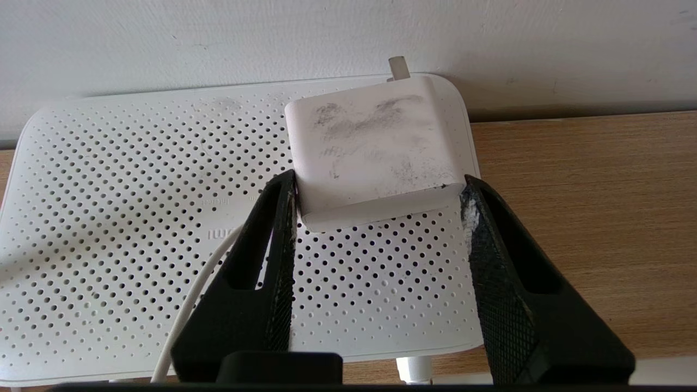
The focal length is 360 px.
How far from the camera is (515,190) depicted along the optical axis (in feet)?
0.709

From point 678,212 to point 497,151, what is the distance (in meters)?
0.111

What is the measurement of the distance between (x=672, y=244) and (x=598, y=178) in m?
0.053

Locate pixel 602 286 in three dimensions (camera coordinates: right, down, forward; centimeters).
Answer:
(14.3, 4.8, 19.7)

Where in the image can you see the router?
(136, 218)

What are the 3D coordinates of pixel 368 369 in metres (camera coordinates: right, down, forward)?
(0.009, 0.086, 0.178)

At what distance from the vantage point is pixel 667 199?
0.213 metres

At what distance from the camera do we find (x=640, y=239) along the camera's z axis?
0.204 metres

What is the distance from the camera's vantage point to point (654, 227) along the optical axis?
207 mm

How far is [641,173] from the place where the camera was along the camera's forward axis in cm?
21.9

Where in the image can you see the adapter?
(372, 155)

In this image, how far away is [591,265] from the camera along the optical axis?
7.90 inches

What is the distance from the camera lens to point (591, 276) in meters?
0.199

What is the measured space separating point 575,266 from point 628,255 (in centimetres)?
3.1

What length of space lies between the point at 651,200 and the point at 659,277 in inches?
1.87

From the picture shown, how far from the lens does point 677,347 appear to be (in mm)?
188
